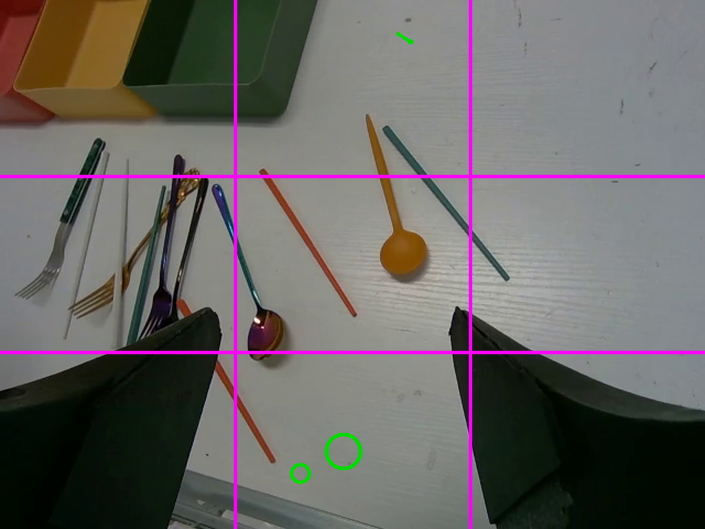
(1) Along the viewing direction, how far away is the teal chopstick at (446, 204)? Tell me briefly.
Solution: 38.3 cm or so.
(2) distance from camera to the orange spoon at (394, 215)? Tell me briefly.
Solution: 39.4 cm, roughly.
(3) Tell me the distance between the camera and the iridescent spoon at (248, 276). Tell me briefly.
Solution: Around 42.8 cm.
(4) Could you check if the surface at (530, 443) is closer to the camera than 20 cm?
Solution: Yep
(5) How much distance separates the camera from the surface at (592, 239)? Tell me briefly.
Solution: 34.1 cm from the camera.
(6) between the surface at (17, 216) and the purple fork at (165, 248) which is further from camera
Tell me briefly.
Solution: The farther one is the surface at (17, 216).
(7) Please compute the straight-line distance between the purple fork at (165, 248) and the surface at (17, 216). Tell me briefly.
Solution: Somewhere around 26.1 cm.
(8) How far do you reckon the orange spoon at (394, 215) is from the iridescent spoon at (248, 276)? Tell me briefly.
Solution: That's roughly 15.6 cm.
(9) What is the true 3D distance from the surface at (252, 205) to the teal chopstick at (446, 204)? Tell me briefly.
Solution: The distance is about 19.9 cm.
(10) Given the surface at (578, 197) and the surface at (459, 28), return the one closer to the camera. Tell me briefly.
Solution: The closer one is the surface at (578, 197).
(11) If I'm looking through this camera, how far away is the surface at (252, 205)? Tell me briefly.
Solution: Around 45.0 cm.
